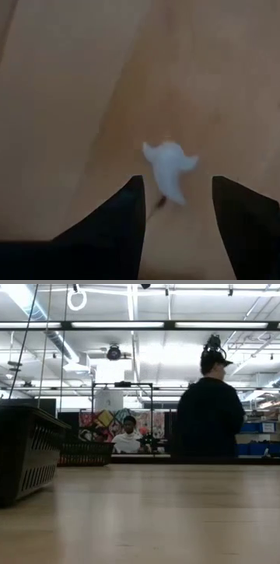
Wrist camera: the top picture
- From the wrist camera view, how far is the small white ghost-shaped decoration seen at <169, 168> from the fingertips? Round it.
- Around 2 cm to the small white ghost-shaped decoration seen at <169, 168>.
